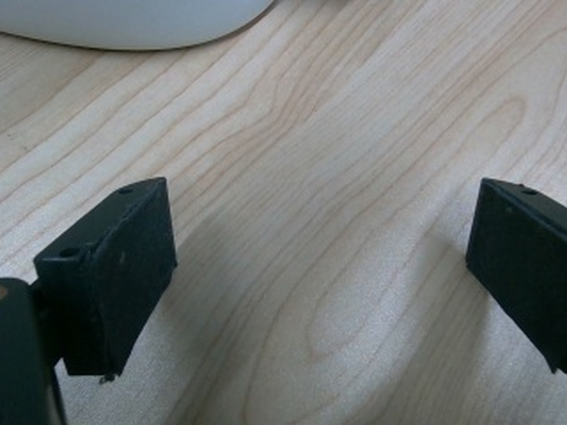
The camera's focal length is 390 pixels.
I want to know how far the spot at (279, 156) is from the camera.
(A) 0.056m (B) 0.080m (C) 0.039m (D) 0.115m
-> D
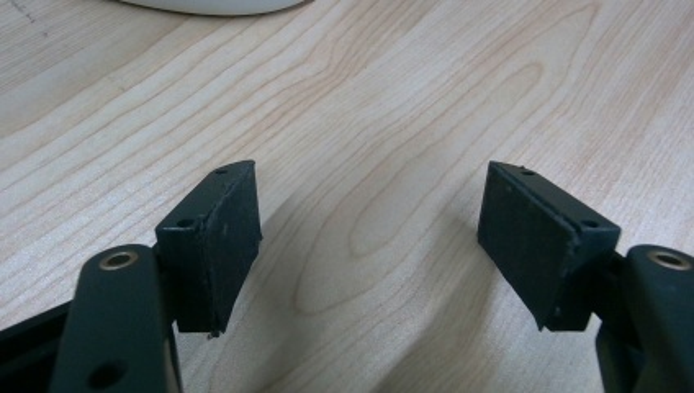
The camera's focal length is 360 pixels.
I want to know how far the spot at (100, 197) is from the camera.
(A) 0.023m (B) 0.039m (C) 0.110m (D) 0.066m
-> C
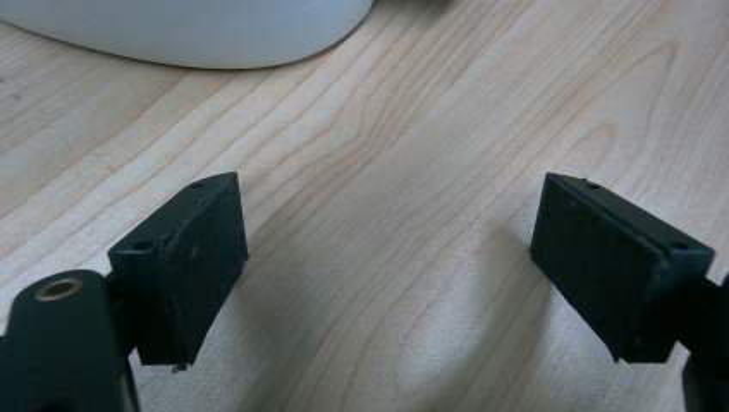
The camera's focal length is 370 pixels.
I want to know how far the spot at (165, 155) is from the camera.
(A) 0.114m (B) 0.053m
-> A
